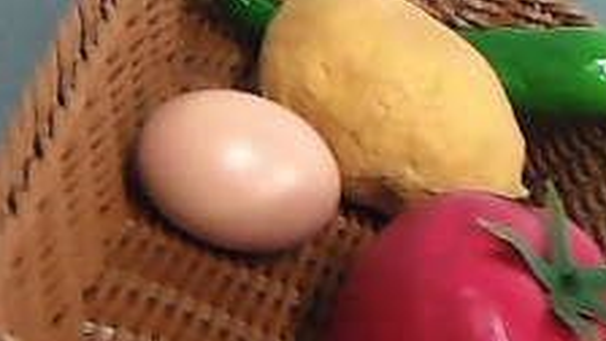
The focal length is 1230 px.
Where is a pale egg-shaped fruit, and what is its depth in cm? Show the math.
Position in the image: (234, 171)
Edge pixels: (139, 136), (337, 210)
Span in the image = sqrt((337 - 139)^2 + (210 - 136)^2) = 211 px
Actual span ≈ 5.9 cm
Distance = focal length * actual span / span in the image = 1230 * 5.9 / 211 = 34.4 cm
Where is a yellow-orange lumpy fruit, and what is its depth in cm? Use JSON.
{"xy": [393, 87], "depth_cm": 36.1}
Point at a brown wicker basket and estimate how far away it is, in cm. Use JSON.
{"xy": [50, 290], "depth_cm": 28.4}
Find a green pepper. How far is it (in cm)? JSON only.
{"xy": [550, 60], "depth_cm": 42.0}
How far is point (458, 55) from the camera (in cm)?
37.5
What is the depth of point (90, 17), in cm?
31.5
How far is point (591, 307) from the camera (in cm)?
29.2
